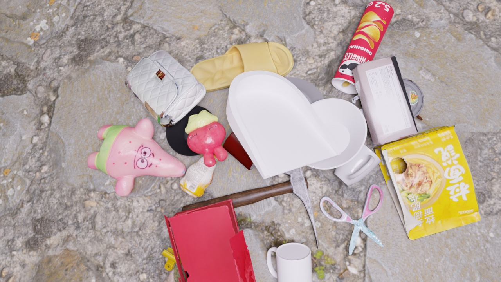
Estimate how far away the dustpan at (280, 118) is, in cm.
78.4
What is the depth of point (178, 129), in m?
0.844
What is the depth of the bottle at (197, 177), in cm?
84.3
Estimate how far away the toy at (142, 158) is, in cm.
85.3
